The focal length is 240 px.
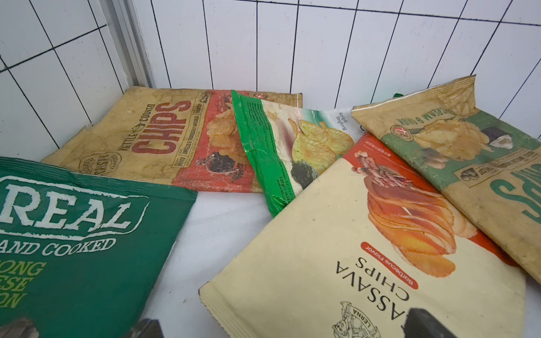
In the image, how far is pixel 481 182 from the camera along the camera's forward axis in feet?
0.802

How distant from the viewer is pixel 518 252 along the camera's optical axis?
191 mm

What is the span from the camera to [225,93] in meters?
0.395

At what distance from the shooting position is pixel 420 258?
19.6 cm

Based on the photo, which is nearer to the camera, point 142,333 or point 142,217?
point 142,333

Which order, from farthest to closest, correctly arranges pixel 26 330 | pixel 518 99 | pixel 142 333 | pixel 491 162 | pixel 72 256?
pixel 518 99 > pixel 491 162 > pixel 72 256 > pixel 26 330 > pixel 142 333

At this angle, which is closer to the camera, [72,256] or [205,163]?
[72,256]

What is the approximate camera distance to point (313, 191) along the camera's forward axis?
0.230 m

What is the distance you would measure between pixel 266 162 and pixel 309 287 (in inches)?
5.04

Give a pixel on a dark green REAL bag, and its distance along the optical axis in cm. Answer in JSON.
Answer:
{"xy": [61, 271], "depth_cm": 17.3}

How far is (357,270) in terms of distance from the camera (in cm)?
18.3

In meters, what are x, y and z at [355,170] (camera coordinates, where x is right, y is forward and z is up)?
(0.089, 0.258, -0.003)

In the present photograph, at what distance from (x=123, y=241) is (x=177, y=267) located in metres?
0.050

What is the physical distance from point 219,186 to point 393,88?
325 mm

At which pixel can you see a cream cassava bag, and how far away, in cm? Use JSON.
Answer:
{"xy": [342, 271], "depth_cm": 18.1}

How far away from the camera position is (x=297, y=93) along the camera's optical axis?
411 millimetres

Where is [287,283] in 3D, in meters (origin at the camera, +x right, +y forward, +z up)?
(0.012, 0.170, -0.078)

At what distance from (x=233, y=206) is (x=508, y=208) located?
25.5 cm

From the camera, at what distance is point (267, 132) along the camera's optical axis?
29.9 centimetres
